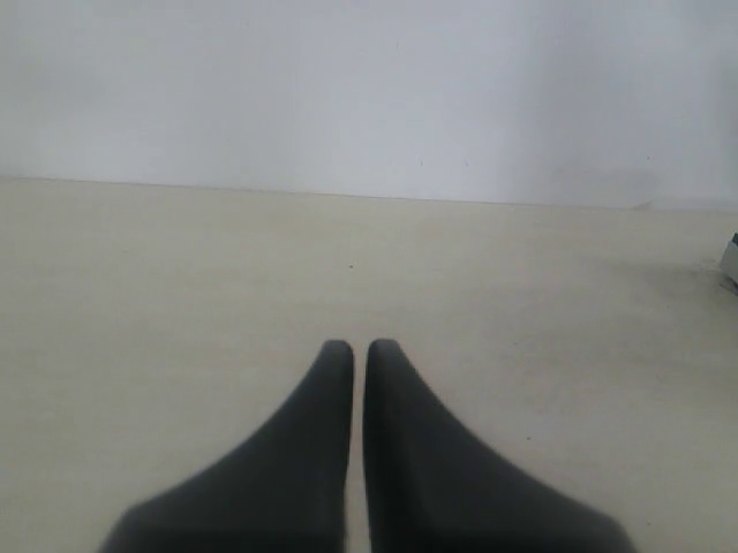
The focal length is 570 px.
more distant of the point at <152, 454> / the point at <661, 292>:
The point at <661, 292>
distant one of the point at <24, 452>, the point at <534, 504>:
The point at <24, 452>
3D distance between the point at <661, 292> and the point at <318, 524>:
56.6 cm
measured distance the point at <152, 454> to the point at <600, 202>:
58.4 cm
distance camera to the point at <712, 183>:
69.6 cm
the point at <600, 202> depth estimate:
70.8 cm
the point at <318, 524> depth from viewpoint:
5.3 cm
